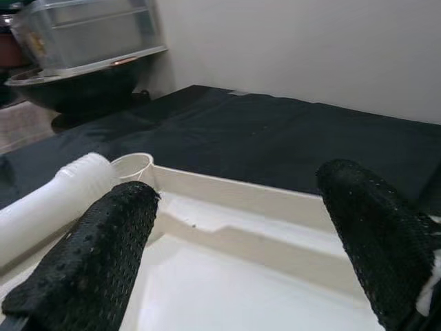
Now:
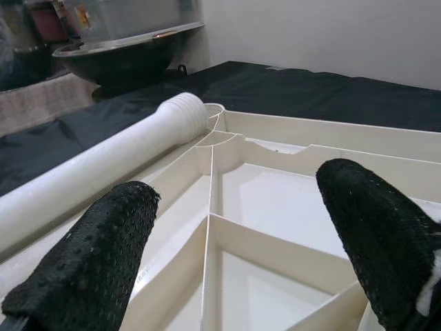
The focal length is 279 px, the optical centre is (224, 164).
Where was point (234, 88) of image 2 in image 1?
[195, 117]
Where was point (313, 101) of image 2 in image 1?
[271, 131]
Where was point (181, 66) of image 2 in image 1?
[144, 91]
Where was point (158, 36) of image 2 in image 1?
[116, 63]
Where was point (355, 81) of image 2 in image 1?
[314, 107]
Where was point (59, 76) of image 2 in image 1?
[17, 103]
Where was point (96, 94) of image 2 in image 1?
[56, 122]
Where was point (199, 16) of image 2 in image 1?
[162, 40]
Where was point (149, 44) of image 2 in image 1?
[107, 71]
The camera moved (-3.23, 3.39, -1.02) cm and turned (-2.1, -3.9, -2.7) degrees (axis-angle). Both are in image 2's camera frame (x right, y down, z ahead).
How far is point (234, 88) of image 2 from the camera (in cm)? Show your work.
Match in image 1: (195, 117)
Lens distortion: small
Corrected for the turn = (195, 117) rotated by (2.1, 3.9, 2.7) degrees = (216, 106)
Parallax in x = 216 - 234 = -18 px
Pixels from centre = 216 - 224 = -8 px
Depth = (focal length * move right - pixels from centre * move ahead) / parallax = (279 * (-3.23) - (-8) * (-1.02)) / (-18) = (-901.17 - 8.16) / (-18) = -909.33 / (-18) = 50.5 cm
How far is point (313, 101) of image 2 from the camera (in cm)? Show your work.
Match in image 1: (271, 131)
Lens distortion: small
Corrected for the turn = (271, 131) rotated by (2.1, 3.9, 2.7) degrees = (293, 123)
Parallax in y = 123 - 101 = 22 px
Pixels from centre = 123 - 164 = -41 px
Depth = (focal length * move down - pixels from centre * move ahead) / parallax = (279 * 3.39 - (-41) * (-1.02)) / 22 = (945.81 - 41.82) / 22 = 903.99 / 22 = 41.1 cm
